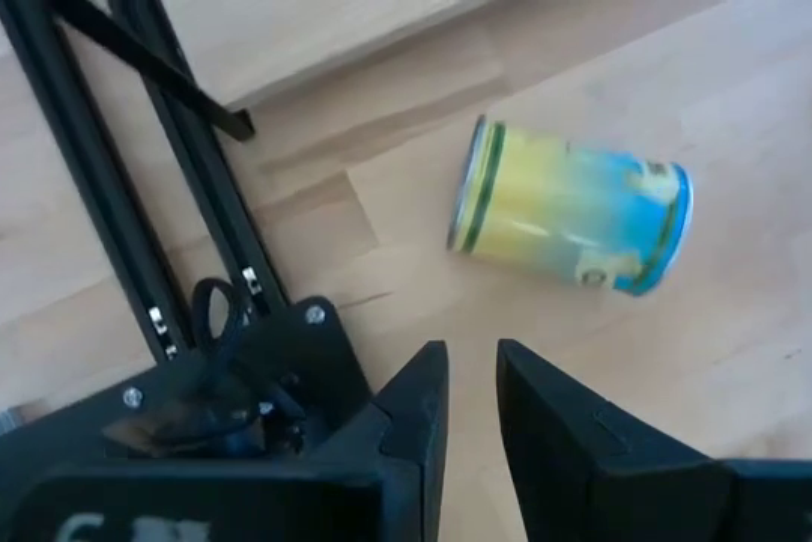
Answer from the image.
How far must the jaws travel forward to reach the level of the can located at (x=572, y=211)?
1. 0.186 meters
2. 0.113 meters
2
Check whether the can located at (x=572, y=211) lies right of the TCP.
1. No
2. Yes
2
